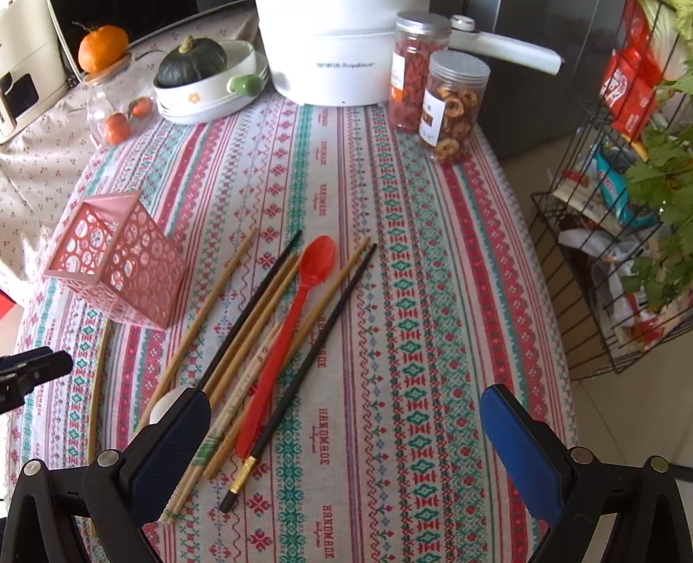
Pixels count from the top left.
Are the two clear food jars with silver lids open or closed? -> Closed
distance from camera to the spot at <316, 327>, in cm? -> Roughly 24.7 cm.
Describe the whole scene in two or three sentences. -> A table with a patterned striped cloth holds a loose group of chopsticks and a red spoon, with a pink lattice holder beside them. At the back are a white appliance with a handle, two clear jars of food, and a bowl with a dark green squash in it. A black wire rack holding packages and leafy greens stands to the right.
